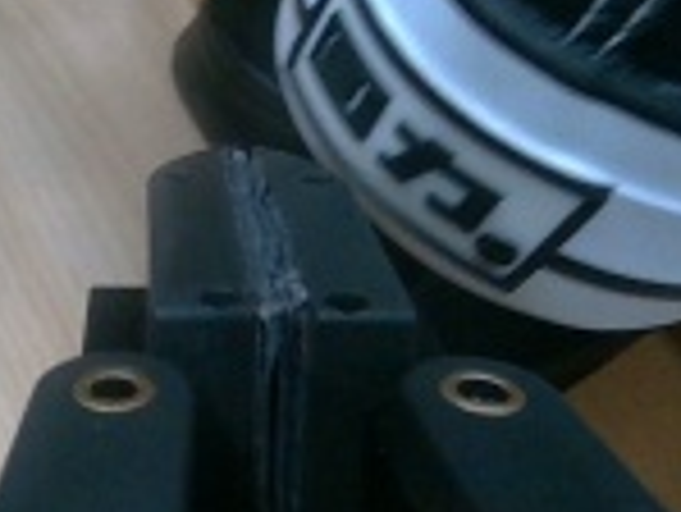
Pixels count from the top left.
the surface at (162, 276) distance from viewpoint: 8.6 cm
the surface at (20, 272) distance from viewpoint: 31.4 cm
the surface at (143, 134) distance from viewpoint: 35.0 cm
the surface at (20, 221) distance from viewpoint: 32.2 cm
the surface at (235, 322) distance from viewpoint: 8.2 cm
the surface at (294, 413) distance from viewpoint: 8.3 cm
